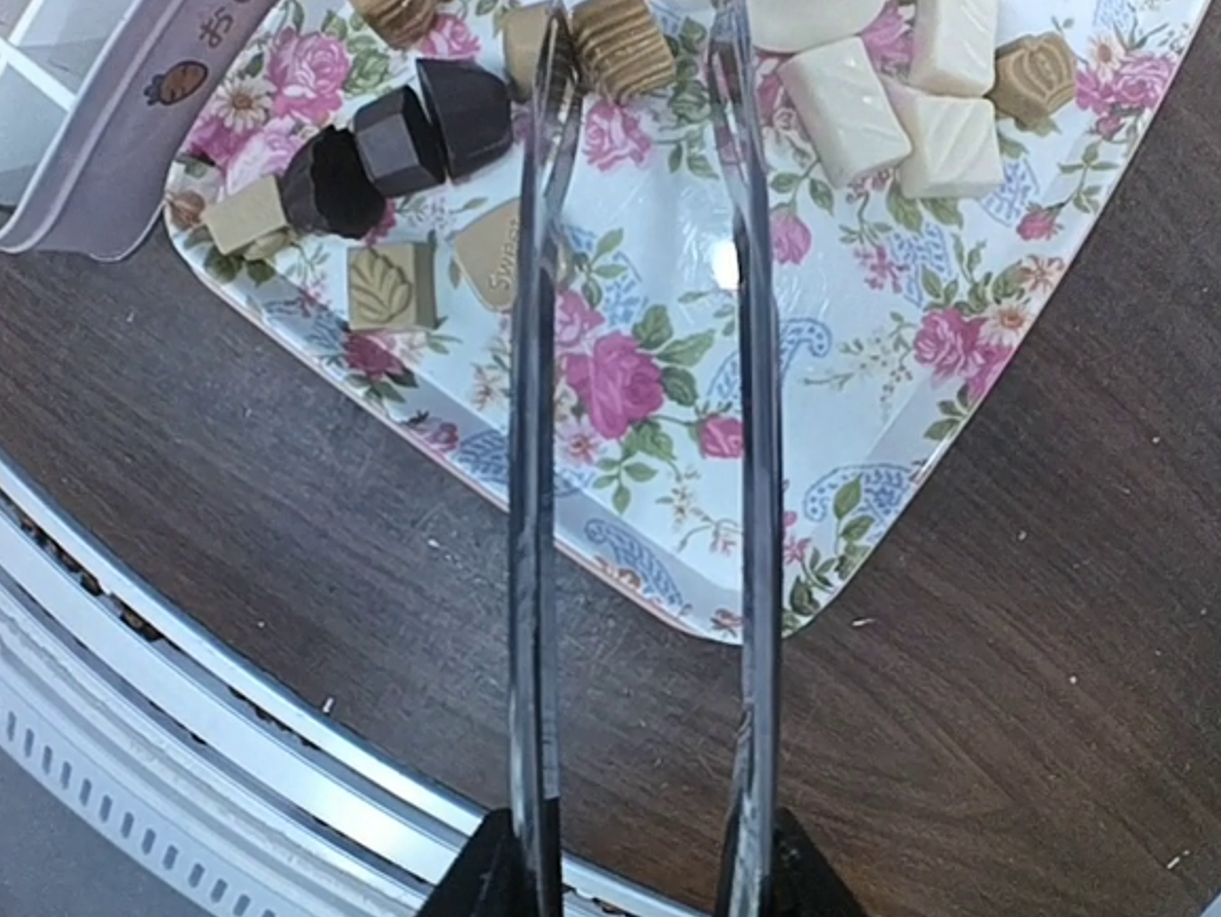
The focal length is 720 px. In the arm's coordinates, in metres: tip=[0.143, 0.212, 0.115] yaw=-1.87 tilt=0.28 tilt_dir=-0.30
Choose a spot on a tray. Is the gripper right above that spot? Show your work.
Tray: at (909, 296)
Going straight down, the gripper lands at: (636, 597)
Gap right in the image ≈ 0.074 m
Gap up in the image ≈ 0.082 m
Image right, in the arm's axes = (cos(yaw), sin(yaw)) = (cos(-1.87), sin(-1.87)) = (-0.295, -0.956)
Image up, in the arm's axes = (-sin(yaw), cos(yaw)) = (0.956, -0.295)
Move = gap right × image right + gap up × image up = 0.074 × (-0.295, -0.956) + 0.082 × (0.956, -0.295) = (0.057, -0.095) m
Goal = tip + move = (0.143, 0.212) + (0.057, -0.095) = (0.200, 0.117) m
Distance to move = √(0.057² + (-0.095)²) = 0.111 m
Lined up (within 0.02 m)? 0.111 ≥ 0.02, so no
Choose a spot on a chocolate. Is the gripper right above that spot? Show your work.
Chocolate: at (463, 96)
Going straight down, the gripper lands at: (636, 597)
Gap right in the image ≈ -0.037 m
Gap up in the image ≈ 0.128 m
Image right, in the arm's axes = (cos(yaw), sin(yaw)) = (cos(-1.87), sin(-1.87)) = (-0.295, -0.956)
Image up, in the arm's axes = (-sin(yaw), cos(yaw)) = (0.956, -0.295)
Move = gap right × image right + gap up × image up = -0.037 × (-0.295, -0.956) + 0.128 × (0.956, -0.295) = (0.133, -0.002) m
Goal = tip + move = (0.143, 0.212) + (0.133, -0.002) = (0.276, 0.210) m
Distance to move = √(0.133² + (-0.002)²) = 0.133 m
Lined up (within 0.02 m)? 0.133 ≥ 0.02, so no
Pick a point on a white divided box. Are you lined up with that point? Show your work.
White divided box: at (64, 100)
Going straight down, the gripper lands at: (636, 597)
Gap right in the image ≈ -0.139 m
Gap up in the image ≈ 0.139 m
Image right, in the arm's axes = (cos(yaw), sin(yaw)) = (cos(-1.87), sin(-1.87)) = (-0.295, -0.956)
Image up, in the arm's axes = (-sin(yaw), cos(yaw)) = (0.956, -0.295)
Move = gap right × image right + gap up × image up = -0.139 × (-0.295, -0.956) + 0.139 × (0.956, -0.295) = (0.174, 0.092) m
Goal = tip + move = (0.143, 0.212) + (0.174, 0.092) = (0.317, 0.304) m
Distance to move = √(0.174² + 0.092²) = 0.197 m
Lined up (within 0.02 m)? 0.197 ≥ 0.02, so no
